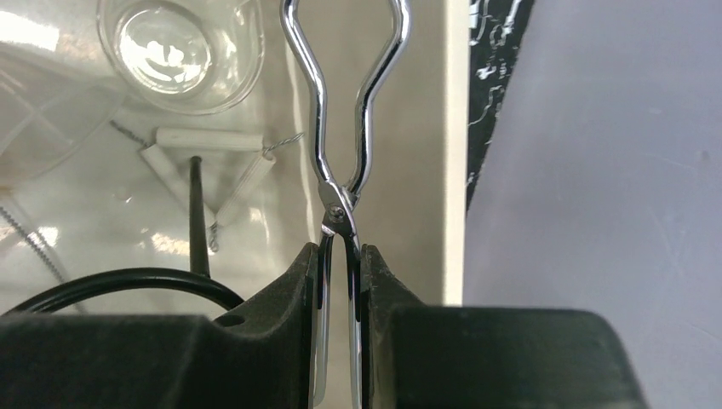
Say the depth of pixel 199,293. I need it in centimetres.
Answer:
~10.7 centimetres.
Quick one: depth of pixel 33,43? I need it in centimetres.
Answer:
~16.2 centimetres.
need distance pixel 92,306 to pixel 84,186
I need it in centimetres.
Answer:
~6.5 centimetres.
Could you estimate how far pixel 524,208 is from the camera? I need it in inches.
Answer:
~13.9 inches.
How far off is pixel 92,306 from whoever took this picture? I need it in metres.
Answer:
~0.197 metres.
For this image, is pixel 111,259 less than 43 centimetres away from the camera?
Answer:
Yes.
